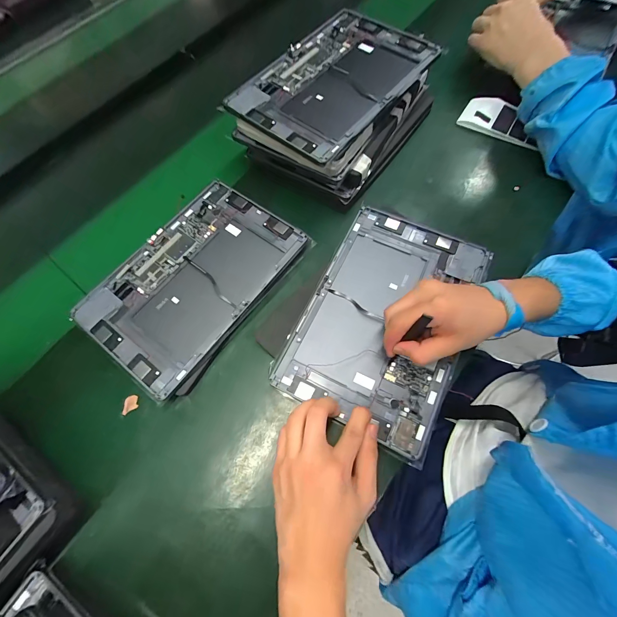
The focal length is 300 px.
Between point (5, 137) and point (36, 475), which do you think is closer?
point (36, 475)

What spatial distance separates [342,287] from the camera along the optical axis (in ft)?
1.170

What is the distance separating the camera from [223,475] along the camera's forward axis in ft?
1.007

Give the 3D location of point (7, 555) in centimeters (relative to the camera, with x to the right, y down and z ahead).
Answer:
(-24.1, 19.8, 24.2)

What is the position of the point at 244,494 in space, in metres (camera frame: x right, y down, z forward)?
(-0.063, 0.183, 0.297)

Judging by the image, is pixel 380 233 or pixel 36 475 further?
pixel 380 233

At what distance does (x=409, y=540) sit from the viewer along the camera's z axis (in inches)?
15.67

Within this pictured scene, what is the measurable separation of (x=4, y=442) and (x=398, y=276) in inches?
17.05

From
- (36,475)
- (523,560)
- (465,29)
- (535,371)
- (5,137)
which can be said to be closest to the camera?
(523,560)

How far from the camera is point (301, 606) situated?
0.225 m

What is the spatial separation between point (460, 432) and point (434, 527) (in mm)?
128

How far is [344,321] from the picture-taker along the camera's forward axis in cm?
34.7

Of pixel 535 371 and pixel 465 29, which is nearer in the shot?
pixel 535 371

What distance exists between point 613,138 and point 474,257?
0.203m

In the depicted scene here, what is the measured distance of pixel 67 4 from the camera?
73.1cm

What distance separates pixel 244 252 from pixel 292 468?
0.254 metres

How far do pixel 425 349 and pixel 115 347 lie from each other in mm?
334

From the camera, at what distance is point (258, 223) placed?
0.402 meters

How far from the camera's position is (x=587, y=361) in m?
0.321

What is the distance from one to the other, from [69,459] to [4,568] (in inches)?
3.37

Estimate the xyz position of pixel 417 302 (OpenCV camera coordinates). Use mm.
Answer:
(102, -6, 282)

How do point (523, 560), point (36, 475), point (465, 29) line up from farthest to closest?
1. point (465, 29)
2. point (36, 475)
3. point (523, 560)

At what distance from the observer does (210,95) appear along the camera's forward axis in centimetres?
66.1
